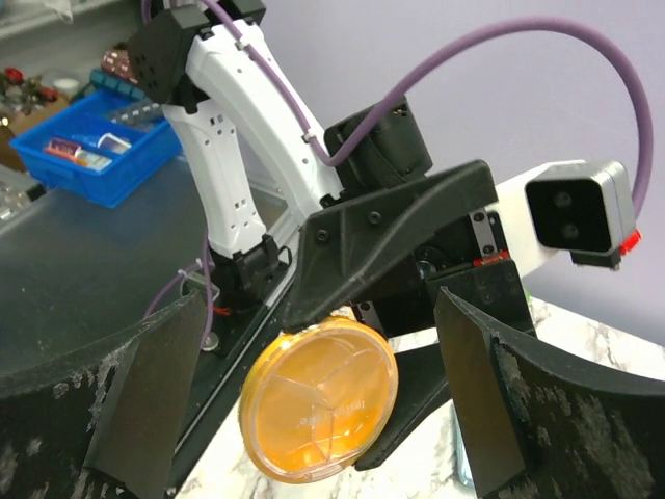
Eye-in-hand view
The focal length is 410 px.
<question>If I'm looking through this camera, how far away is the surface at 609,273, in centimeters?</question>
<answer>68.3 centimetres</answer>
<question>Measure how far the surface at 582,272 and the surface at 419,152 are from each other. [centimeters]</question>
<answer>57.0 centimetres</answer>
<question>What's the distance to the surface at 582,272 from the camera position, in centimeters?</question>
<answer>70.2 centimetres</answer>
<question>Range to the surface at 628,364, in centimeters?</question>
<answer>65.2 centimetres</answer>
